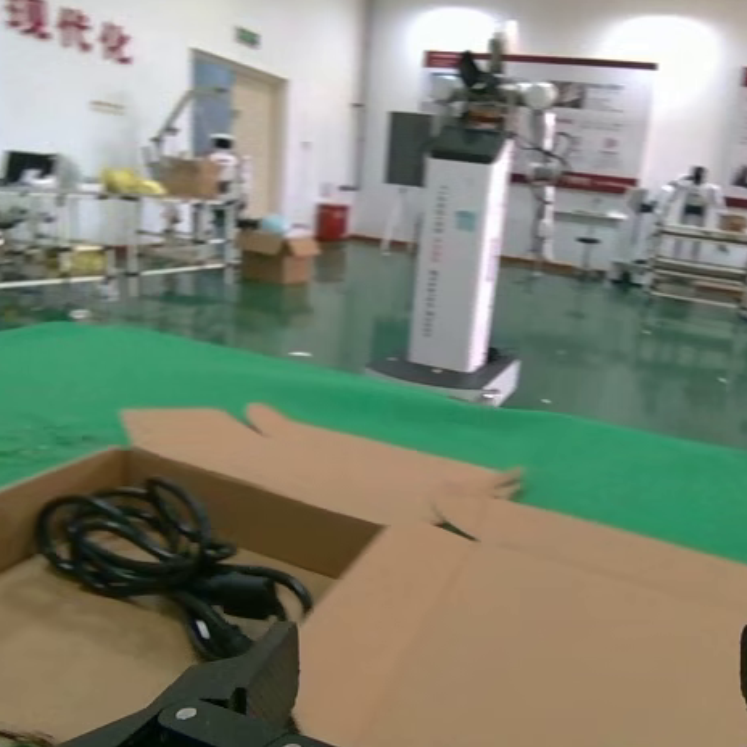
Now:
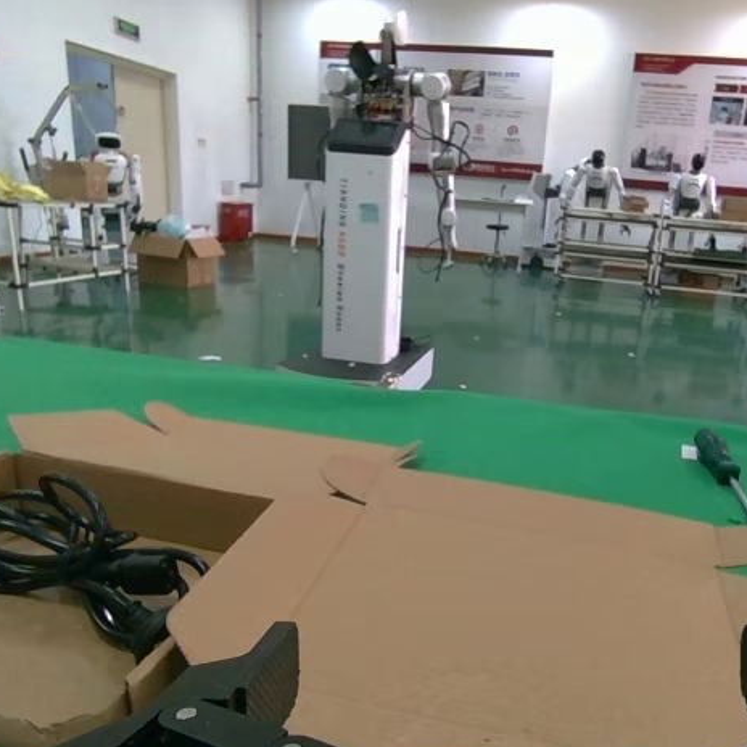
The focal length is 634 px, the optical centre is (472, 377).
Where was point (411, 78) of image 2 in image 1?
[517, 87]
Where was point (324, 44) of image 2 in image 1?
[429, 53]
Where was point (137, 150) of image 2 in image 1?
[248, 151]
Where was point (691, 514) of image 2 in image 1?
out of view
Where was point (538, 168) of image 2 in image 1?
[633, 182]
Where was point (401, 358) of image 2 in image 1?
[487, 368]
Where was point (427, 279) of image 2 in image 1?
[516, 289]
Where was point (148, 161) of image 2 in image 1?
[257, 162]
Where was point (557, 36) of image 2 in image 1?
[664, 49]
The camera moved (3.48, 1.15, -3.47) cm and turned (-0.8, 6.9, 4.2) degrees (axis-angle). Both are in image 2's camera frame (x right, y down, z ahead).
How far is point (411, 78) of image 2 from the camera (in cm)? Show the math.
In image 1: (517, 87)
Lens distortion: small
With the camera's turn undone = (517, 87) rotated by (0.8, -6.9, -4.2) degrees = (419, 76)
Disparity in x = 419 - 411 = 8 px, too small to triangulate
Depth by eye ≈ 248.9 cm
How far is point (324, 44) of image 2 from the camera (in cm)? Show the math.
In image 1: (429, 53)
Lens distortion: small
With the camera's turn undone = (429, 53) rotated by (0.8, -6.9, -4.2) degrees = (326, 43)
Disparity in x = 326 - 324 = 2 px, too small to triangulate
Depth by eye ≈ 644.9 cm
